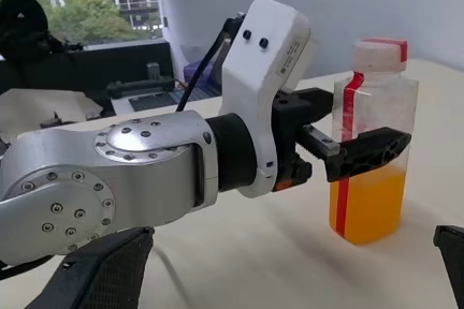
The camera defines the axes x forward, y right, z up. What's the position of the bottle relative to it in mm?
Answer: (296, 87, 69)
